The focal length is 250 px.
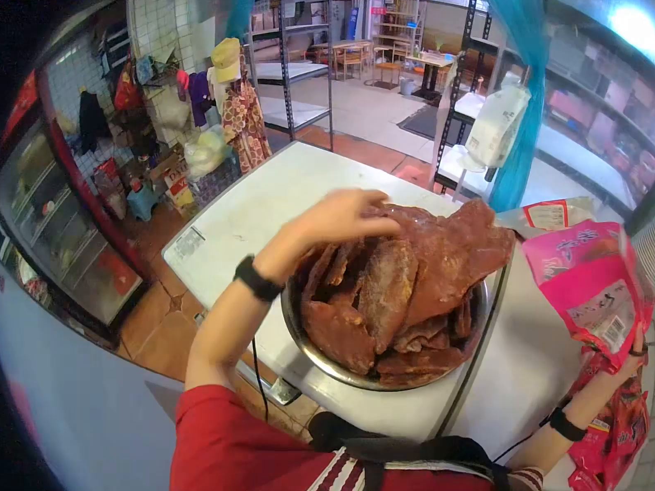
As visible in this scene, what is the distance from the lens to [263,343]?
505mm

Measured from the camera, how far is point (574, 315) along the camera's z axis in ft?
0.559

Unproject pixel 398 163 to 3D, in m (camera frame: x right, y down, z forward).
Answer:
(0.639, -0.771, 2.202)

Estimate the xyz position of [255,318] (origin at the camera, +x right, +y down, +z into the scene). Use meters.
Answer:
(-0.084, 0.081, 0.273)

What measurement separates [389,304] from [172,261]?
67.7cm

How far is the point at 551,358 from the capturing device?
383mm

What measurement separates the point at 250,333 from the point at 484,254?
0.307m

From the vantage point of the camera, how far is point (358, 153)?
2.321 metres

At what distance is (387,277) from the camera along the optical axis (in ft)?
1.069

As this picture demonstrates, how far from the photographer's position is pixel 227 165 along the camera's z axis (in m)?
1.749

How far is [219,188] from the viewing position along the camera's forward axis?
178.8 centimetres

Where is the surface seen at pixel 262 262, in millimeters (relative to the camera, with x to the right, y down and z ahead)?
(-74, 18, 280)

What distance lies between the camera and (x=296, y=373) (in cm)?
45.7

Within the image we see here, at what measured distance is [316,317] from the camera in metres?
0.351
